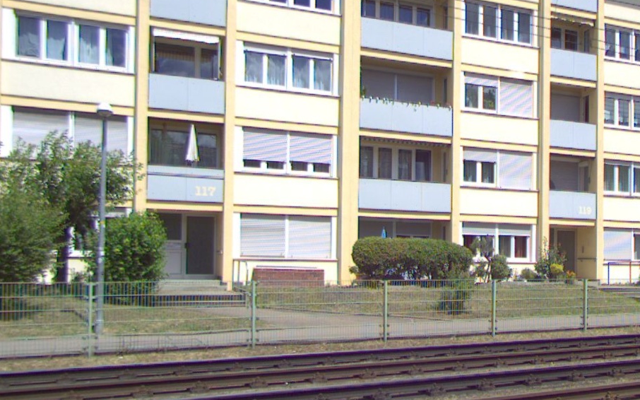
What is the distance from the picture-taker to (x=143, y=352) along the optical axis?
11.6m

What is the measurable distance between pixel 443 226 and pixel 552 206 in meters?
4.52

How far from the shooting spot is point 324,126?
23728mm

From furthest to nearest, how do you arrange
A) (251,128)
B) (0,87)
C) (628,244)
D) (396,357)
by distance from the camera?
(628,244) → (251,128) → (0,87) → (396,357)

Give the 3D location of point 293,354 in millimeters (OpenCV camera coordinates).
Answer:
(-400, 2343, 11073)

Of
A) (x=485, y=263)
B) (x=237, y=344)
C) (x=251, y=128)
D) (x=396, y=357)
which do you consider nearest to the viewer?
(x=396, y=357)

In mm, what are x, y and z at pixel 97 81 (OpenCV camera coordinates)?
(-6344, -3268, 22075)

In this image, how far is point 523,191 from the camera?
2543 centimetres

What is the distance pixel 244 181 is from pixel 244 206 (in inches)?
30.6

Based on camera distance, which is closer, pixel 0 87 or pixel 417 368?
pixel 417 368

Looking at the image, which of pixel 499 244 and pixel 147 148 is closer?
pixel 147 148

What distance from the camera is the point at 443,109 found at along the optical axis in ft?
80.6

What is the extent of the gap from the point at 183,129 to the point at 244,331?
39.2 feet

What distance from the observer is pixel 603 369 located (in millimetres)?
9372

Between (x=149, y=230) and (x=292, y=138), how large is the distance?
7.58 m

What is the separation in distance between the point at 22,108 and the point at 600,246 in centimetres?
2030

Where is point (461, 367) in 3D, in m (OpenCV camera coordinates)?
(2.08, 2.38, 9.96)

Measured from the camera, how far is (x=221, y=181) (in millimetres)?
22471

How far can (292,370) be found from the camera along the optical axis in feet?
30.8

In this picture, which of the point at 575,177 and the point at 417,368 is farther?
the point at 575,177

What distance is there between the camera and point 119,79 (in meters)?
22.2

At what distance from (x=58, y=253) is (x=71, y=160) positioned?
91.7 inches

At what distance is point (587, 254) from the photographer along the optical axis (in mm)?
26050
